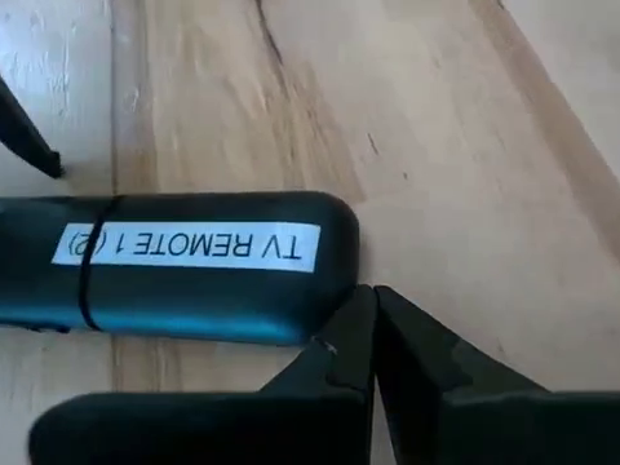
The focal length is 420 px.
The depth of the spot at (512, 361) is 3.6 in.
In this image, the depth of the spot at (367, 326) is roughly 3.1 in.
The spot at (218, 314) lies at roughly 4.0 in from the camera.
Out of the spot at (29, 342) and the spot at (596, 165), closest to the camera is the spot at (596, 165).
The distance between the camera and the spot at (251, 372) comes out to 4.4 in.
A straight line from the spot at (367, 326) to the spot at (301, 291) would be 0.9 in long.
